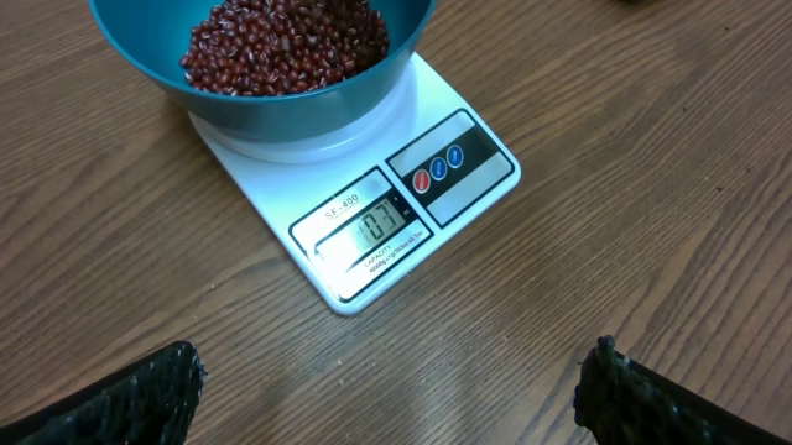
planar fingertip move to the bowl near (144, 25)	left 133 millimeters; up 74 millimeters
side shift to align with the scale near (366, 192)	left 18 millimeters
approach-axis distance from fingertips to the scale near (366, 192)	156 millimeters
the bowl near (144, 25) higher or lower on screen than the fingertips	higher
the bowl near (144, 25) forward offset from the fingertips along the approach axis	162 millimeters
